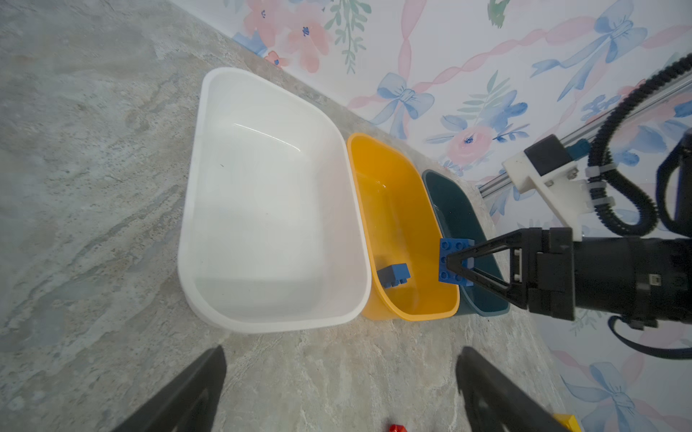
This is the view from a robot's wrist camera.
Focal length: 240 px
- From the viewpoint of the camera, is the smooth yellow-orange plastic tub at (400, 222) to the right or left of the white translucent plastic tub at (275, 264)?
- right
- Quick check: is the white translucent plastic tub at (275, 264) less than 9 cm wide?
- no
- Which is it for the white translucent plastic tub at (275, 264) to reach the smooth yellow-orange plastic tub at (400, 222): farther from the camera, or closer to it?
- farther
